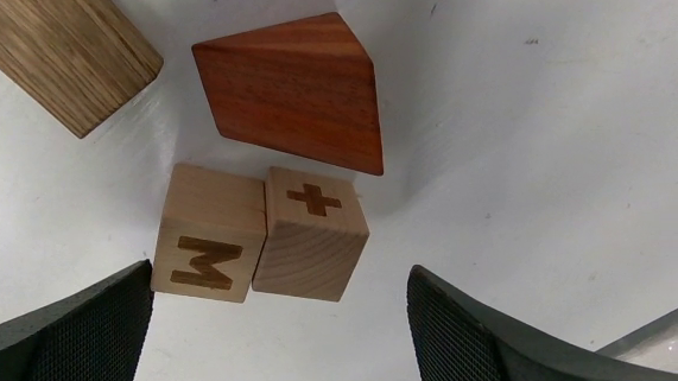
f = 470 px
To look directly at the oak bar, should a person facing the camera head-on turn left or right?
Right

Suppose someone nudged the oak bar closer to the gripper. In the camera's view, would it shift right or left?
Right

